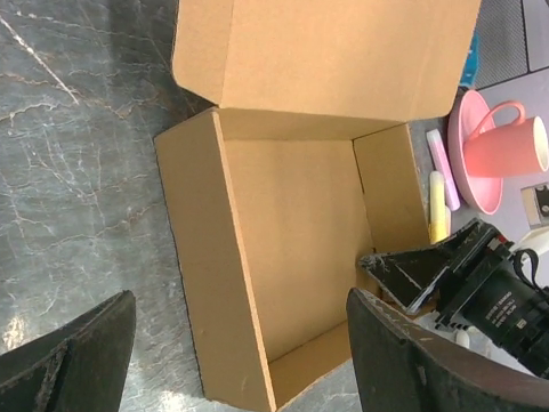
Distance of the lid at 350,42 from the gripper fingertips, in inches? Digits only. 9.6
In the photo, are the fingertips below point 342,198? yes
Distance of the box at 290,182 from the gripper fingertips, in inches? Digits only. 10.1
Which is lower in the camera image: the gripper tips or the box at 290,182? the gripper tips
